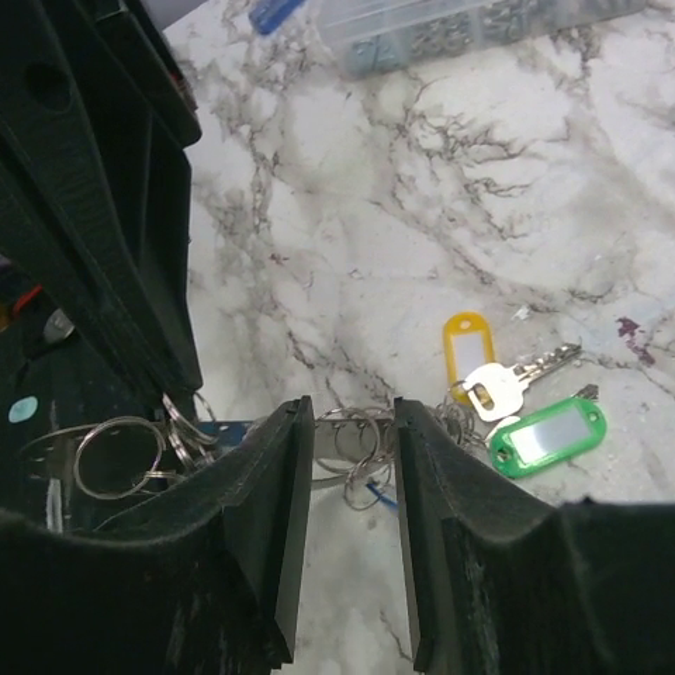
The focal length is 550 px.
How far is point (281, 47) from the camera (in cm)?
44.6
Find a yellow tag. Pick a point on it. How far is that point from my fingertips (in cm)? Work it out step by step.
Where the fingertips would meet: at (351, 413), depth ≈ 14.9 cm
Yellow tag: at (467, 331), depth ≈ 26.5 cm
Forward = object depth − fingertip depth = 26.5 − 14.9 = 11.6 cm
Right of the fingertips ≈ 5.1 cm
Down from the fingertips ≈ -2.4 cm
Total distance = √(forward² + right² + down²) = √(11.6² + 5.1² + (-2.4)²) = 12.9 cm
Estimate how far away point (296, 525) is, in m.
0.12
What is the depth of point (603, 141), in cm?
28.7
